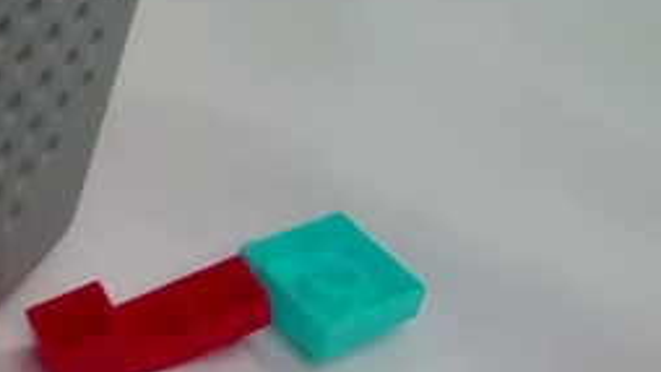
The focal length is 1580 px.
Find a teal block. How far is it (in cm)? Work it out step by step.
Pixel: (337, 284)
Edges: (272, 309), (389, 258)
Apparent size = √((389 - 272)² + (309 - 258)²) = 128 px
Physical size ≈ 3.1 cm
Depth = focal length · physical size / apparent size = 1580 · 3.1 / 128 = 38.3 cm
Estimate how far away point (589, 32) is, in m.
0.541
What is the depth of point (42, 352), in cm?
32.0
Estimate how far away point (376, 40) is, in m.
0.491
